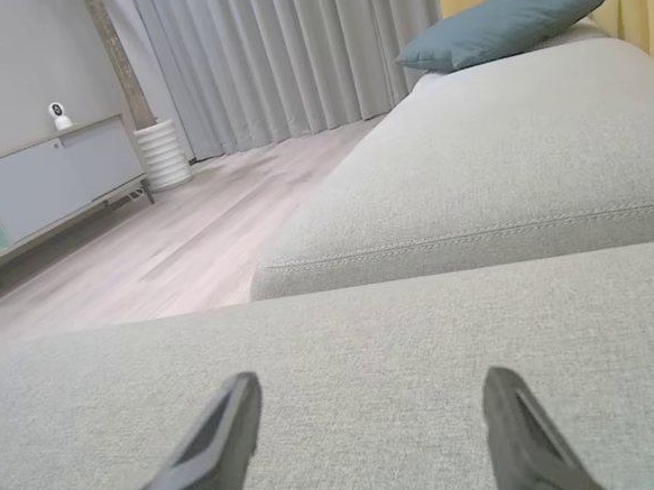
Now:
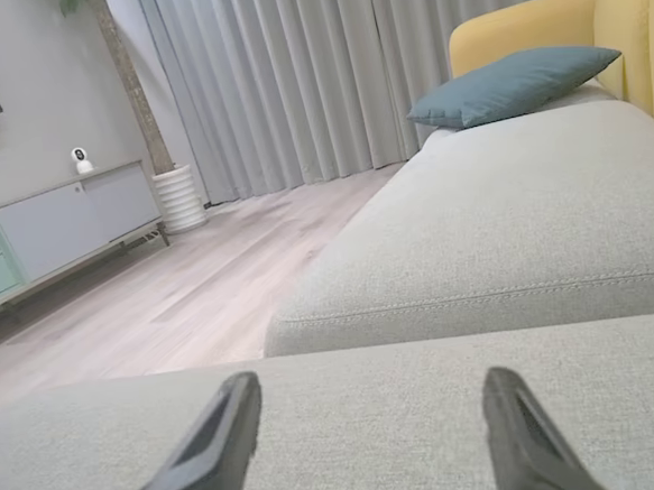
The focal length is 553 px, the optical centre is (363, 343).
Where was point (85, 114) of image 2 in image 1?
[61, 67]
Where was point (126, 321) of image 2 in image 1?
[113, 280]
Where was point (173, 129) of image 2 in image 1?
[153, 81]
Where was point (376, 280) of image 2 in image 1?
[363, 222]
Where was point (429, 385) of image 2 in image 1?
[416, 316]
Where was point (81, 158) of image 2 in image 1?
[59, 114]
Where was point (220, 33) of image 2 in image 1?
out of view
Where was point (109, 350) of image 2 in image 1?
[96, 310]
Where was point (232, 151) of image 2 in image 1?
[216, 104]
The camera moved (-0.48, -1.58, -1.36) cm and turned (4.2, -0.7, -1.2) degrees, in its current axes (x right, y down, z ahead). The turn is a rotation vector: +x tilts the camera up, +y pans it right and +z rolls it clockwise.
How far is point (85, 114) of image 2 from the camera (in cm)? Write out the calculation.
Match in image 1: (61, 67)
Lens distortion: small
Without the rotation = (61, 67) rotated by (-4.2, 0.7, 1.2) degrees = (85, 112)
Shift in y = 112 - 114 = -2 px, too small to triangulate
Depth ~ 318.9 cm
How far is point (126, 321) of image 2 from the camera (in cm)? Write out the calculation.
Match in image 1: (113, 280)
Lens distortion: small
Without the rotation = (113, 280) rotated by (-4.2, 0.7, 1.2) degrees = (123, 316)
Shift in y = 316 - 321 = -5 px, too small to triangulate
Depth ~ 202.3 cm
